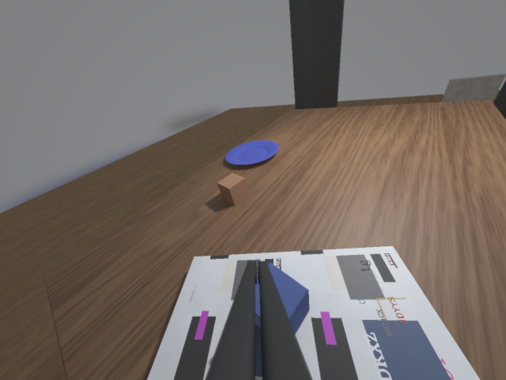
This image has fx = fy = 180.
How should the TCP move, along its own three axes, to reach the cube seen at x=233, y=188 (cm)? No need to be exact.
4 cm left, 6 cm up, 21 cm forward
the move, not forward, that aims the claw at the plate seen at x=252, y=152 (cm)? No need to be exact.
1 cm left, 17 cm up
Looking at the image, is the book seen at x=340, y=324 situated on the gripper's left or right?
right
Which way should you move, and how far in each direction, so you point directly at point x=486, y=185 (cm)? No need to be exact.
35 cm right, 6 cm up
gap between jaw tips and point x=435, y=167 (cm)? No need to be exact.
about 40 cm
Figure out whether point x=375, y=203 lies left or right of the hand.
right
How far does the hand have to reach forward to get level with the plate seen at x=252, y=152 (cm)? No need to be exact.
about 41 cm
